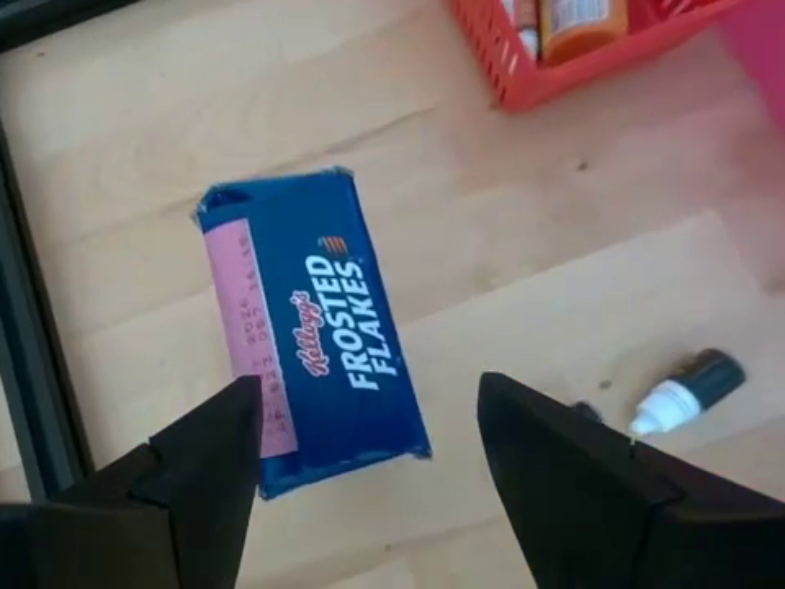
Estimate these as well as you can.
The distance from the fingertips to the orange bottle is 20.3 cm.
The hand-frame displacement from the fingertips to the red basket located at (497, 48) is 6.4 cm right, 7.9 cm up and 14.4 cm forward.
